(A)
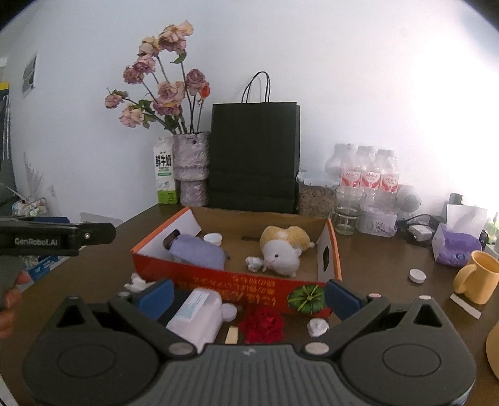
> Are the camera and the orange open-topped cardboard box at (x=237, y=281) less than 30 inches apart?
Yes
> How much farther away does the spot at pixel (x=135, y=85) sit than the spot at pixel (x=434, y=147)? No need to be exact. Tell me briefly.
My estimate is 9 inches.
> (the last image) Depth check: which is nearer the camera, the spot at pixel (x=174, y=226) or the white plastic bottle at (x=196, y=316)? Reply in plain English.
The white plastic bottle at (x=196, y=316), by the look of it.
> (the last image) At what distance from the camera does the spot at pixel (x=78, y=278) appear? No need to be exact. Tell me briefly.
Around 15 inches.
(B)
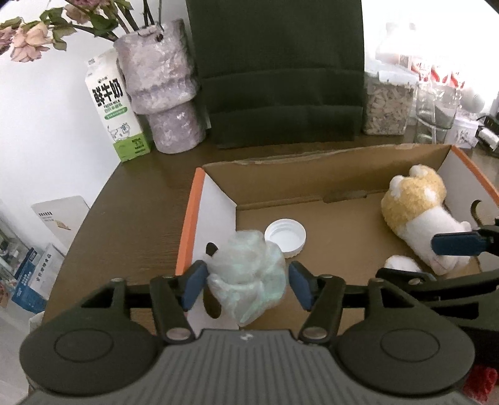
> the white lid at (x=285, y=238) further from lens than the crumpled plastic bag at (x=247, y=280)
Yes
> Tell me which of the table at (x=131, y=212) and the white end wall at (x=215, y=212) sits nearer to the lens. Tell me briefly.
The white end wall is nearer.
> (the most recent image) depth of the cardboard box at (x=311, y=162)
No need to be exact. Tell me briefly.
I'd estimate 9 inches.
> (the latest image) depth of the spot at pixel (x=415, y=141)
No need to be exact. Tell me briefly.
Roughly 13 inches.
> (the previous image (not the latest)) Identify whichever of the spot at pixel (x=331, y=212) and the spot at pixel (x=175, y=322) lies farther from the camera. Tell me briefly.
The spot at pixel (x=331, y=212) sits farther back.
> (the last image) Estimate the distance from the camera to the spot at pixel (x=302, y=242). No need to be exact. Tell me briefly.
That's 9 inches.
